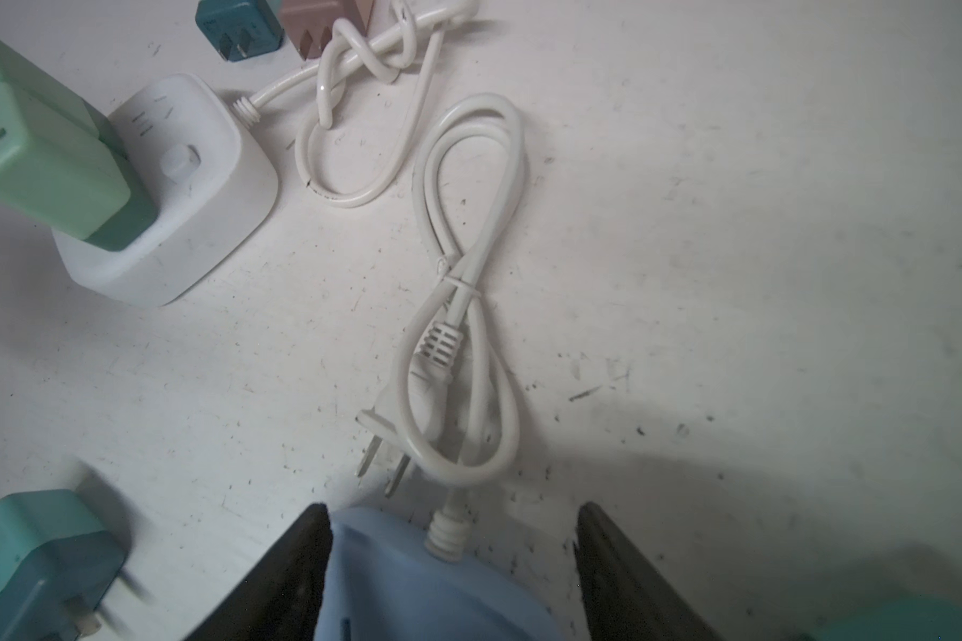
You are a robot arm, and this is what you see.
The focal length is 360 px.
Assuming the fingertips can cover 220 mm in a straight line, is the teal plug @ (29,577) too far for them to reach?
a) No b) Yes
a
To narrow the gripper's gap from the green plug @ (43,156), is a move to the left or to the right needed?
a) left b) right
a
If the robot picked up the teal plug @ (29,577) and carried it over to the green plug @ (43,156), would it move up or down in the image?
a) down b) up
b
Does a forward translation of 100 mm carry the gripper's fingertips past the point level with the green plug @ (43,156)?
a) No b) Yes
b
